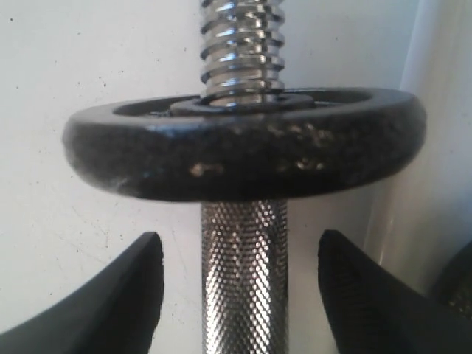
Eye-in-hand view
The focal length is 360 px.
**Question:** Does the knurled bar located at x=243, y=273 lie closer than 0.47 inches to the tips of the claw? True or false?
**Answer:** false

